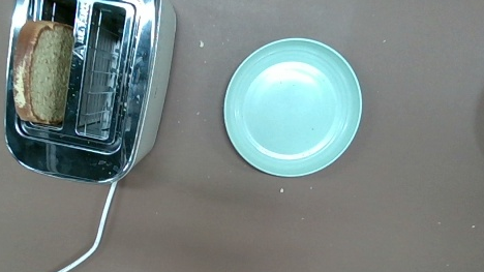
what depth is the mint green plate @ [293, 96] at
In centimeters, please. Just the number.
59.3
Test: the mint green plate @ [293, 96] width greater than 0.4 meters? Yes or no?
No
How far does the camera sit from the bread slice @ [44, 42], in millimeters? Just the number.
395
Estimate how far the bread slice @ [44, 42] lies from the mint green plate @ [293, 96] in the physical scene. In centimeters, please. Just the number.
35.4
